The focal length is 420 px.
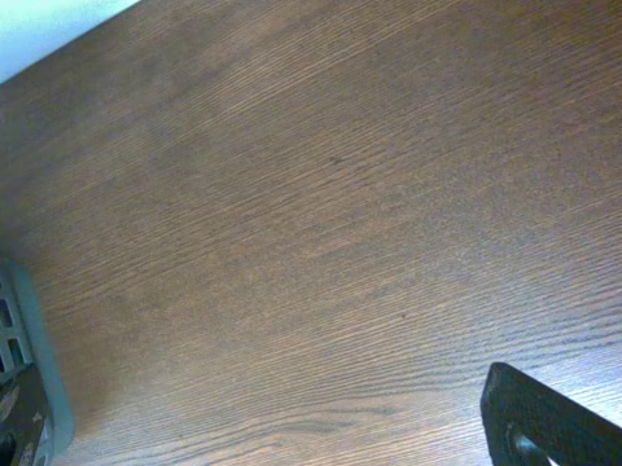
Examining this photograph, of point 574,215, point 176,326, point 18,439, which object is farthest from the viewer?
point 176,326

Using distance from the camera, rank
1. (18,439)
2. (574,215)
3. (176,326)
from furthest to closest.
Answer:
1. (176,326)
2. (574,215)
3. (18,439)

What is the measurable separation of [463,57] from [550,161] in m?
0.102

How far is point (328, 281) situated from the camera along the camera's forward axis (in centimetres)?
34.3

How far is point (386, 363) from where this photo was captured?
0.333 metres

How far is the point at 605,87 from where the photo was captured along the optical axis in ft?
1.056

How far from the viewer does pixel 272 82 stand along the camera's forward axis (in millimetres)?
360

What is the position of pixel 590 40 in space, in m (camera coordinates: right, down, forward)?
(0.202, -0.140, 0.325)

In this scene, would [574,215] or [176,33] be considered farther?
[176,33]

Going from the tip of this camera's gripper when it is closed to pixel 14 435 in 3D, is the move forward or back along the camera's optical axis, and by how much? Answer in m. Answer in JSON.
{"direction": "back", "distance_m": 0.019}

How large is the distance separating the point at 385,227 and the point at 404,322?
0.248 ft

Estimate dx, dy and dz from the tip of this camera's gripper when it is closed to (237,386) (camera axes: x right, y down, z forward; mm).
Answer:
(-52, 95, 255)

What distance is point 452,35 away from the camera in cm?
34.0

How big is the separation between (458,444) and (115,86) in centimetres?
42.3

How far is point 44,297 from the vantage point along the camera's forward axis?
1.253 ft

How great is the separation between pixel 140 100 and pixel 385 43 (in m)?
0.223

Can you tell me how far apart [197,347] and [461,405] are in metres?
0.214

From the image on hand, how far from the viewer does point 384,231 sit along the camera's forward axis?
33.9 cm

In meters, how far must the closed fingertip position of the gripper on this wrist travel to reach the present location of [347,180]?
0.266

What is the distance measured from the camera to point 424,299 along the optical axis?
332 mm

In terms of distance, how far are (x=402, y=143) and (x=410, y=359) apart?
168 millimetres

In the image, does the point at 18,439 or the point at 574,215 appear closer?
the point at 18,439

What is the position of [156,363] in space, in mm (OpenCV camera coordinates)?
(-138, 116, 361)

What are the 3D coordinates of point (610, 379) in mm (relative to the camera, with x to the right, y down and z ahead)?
(206, 102, 311)

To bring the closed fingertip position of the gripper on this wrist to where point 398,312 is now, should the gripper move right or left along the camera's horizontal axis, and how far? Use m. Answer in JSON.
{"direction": "right", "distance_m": 0.077}

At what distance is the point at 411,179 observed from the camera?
1.109ft

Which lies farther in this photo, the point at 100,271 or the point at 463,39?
the point at 100,271
